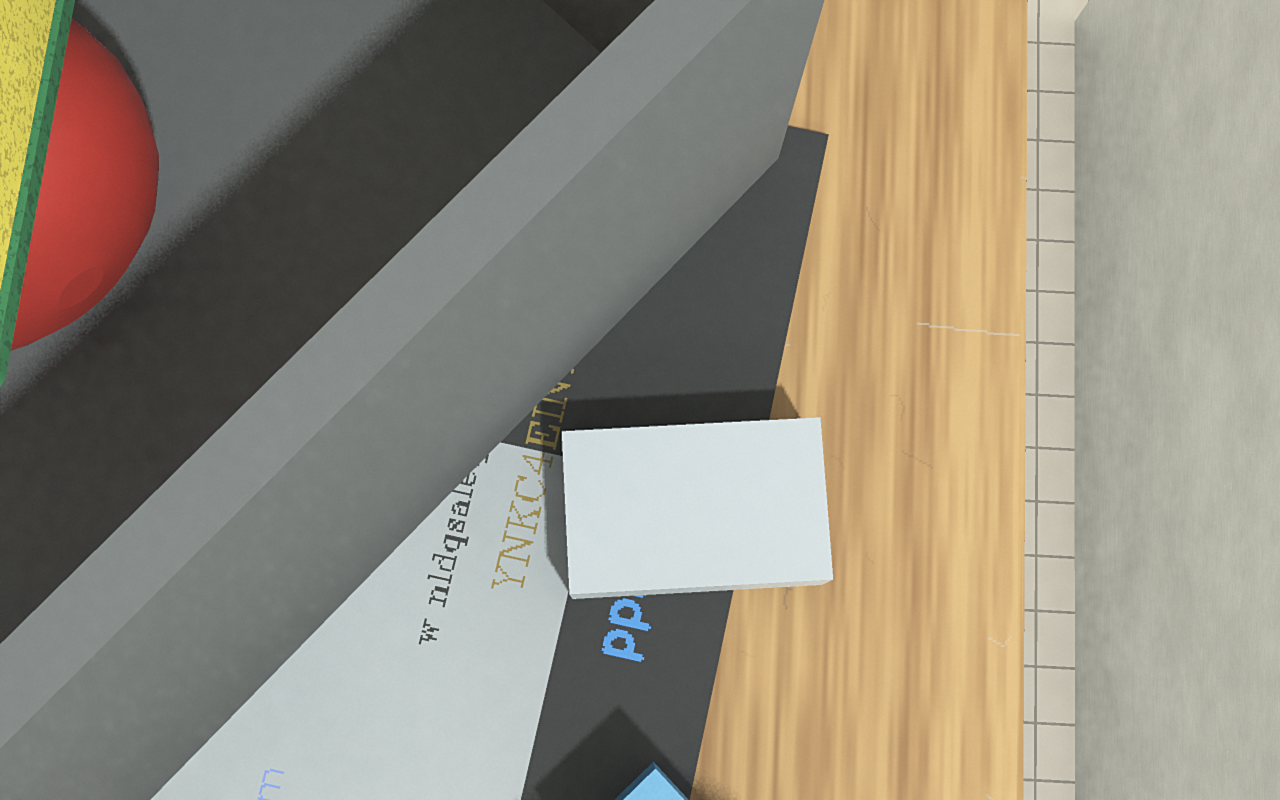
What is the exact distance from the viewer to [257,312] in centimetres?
34.1

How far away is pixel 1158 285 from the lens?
0.968 meters

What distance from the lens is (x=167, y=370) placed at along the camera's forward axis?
33.9cm

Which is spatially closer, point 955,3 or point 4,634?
point 4,634

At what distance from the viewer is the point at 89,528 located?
1.090 feet

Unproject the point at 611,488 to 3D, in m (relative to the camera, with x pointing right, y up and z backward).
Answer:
(-0.006, -0.019, -0.319)

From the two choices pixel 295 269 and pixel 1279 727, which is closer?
pixel 295 269

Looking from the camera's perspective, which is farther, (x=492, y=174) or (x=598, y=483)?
(x=598, y=483)

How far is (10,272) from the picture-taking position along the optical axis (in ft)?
0.797

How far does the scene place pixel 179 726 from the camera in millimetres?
293

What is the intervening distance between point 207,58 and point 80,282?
7.7cm

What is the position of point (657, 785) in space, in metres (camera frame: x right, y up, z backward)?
(0.004, -0.077, -0.302)

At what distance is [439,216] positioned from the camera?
22.4 centimetres

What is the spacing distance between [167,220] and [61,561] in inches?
3.16

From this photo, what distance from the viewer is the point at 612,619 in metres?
0.333

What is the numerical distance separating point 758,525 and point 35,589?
0.159 metres

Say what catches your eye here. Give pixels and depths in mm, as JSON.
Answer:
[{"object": "block", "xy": [696, 508], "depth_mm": 318}]

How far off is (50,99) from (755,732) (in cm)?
19.2
